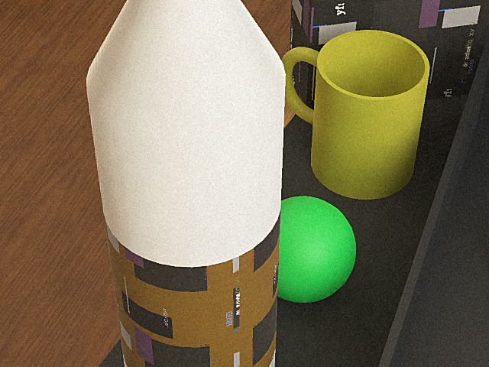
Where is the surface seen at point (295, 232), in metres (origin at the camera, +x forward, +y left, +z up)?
(0.623, -0.030, -0.029)

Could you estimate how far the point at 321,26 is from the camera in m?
0.733

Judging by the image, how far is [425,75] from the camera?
0.684 meters

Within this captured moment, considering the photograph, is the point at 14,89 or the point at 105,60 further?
the point at 14,89

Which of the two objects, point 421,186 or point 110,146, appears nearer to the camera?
point 110,146

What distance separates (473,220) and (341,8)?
17.3cm

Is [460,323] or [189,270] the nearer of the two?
[189,270]

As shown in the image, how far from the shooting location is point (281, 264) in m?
0.624

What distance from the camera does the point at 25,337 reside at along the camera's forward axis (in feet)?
5.450

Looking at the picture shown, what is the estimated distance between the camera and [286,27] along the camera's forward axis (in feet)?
7.361

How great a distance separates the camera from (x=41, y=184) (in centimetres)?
190.4

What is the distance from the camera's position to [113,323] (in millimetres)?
1681

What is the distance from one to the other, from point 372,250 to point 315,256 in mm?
88

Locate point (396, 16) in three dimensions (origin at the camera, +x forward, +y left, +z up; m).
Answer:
(0.742, -0.109, 0.119)

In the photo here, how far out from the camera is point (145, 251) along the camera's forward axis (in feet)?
1.588

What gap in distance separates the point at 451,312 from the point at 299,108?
7.54 inches

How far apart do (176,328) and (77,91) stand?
5.322ft
